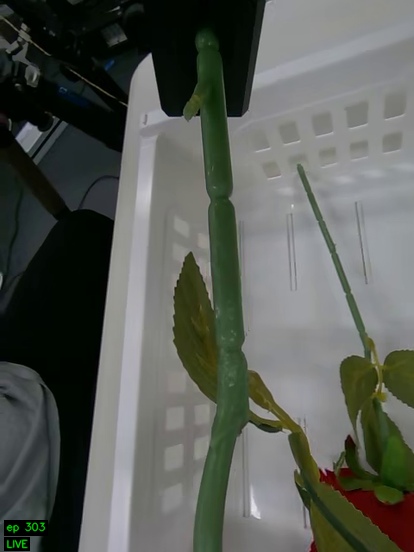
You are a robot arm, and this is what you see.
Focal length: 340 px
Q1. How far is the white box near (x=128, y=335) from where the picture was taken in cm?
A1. 22.8 cm.

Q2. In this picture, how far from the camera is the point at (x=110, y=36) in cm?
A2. 163.8 cm.

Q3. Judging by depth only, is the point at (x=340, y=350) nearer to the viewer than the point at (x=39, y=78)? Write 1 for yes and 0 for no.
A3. 1

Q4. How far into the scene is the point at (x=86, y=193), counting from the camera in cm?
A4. 154.2 cm.

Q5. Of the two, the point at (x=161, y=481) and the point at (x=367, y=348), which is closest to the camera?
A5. The point at (x=161, y=481).

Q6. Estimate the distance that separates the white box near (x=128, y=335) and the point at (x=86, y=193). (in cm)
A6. 147.0 cm.

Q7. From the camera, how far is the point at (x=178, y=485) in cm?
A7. 23.8 cm.

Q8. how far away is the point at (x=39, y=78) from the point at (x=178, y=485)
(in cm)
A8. 65.6 cm.

